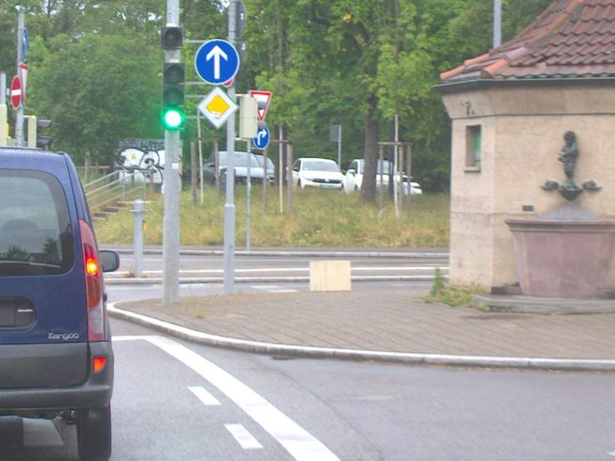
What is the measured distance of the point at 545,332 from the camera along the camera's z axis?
22022 mm

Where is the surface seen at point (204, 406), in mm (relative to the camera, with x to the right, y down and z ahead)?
(-765, 1307, 16324)

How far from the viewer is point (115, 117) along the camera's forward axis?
218 feet

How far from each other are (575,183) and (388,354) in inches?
218

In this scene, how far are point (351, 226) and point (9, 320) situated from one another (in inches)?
1649

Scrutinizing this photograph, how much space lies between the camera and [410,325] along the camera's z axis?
2330 centimetres

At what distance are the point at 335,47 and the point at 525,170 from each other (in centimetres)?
3515

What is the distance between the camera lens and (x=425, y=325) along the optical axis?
23.2 m

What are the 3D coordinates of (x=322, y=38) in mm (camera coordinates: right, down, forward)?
(422, -5230, 60223)

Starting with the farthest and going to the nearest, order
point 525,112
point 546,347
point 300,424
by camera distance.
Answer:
point 525,112
point 546,347
point 300,424

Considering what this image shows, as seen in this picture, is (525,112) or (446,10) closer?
(525,112)

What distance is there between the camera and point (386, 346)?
20.9m

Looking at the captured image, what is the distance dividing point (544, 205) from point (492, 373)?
6.44m

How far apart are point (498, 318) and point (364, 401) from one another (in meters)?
7.19

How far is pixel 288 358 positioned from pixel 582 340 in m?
2.89

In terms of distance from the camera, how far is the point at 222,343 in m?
22.3

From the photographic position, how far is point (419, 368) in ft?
65.1

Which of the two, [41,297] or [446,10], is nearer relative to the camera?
[41,297]

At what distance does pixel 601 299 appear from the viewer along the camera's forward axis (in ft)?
80.2

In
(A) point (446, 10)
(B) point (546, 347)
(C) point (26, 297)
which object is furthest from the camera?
(A) point (446, 10)

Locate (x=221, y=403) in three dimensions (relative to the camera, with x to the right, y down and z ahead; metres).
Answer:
(-0.64, 1.29, 16.42)

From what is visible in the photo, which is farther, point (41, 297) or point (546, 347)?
point (546, 347)

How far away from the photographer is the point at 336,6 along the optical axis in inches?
2398
